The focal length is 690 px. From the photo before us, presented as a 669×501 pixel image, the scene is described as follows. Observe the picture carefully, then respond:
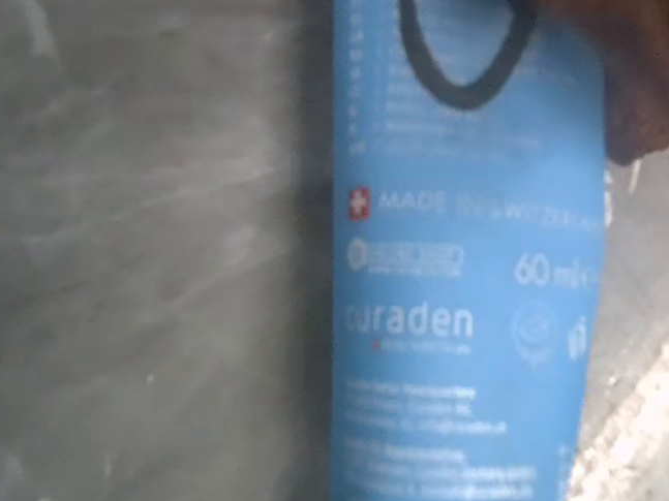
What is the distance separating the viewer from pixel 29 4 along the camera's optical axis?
10.7 centimetres

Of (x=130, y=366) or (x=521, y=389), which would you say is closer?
(x=521, y=389)

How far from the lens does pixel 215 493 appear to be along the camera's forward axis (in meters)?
0.101

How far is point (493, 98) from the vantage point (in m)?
0.082

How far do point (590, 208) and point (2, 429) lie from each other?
0.270ft

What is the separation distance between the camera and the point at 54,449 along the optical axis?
10.3 centimetres

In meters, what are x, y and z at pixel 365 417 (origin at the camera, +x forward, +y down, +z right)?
(0.086, 0.019, 0.004)

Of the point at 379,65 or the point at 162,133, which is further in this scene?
the point at 162,133

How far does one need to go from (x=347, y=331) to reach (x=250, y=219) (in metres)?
0.025

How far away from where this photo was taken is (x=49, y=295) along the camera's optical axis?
0.342 ft

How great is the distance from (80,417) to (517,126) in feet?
0.226

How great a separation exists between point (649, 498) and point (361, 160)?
2.53 inches

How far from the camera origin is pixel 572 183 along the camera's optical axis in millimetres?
82

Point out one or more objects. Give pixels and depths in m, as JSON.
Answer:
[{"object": "light blue toothpaste tube", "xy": [461, 291], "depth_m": 0.082}]

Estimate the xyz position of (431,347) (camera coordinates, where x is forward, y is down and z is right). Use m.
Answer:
(0.083, 0.011, 0.012)

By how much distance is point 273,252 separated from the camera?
0.103m

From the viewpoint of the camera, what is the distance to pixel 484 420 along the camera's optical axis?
0.082 m
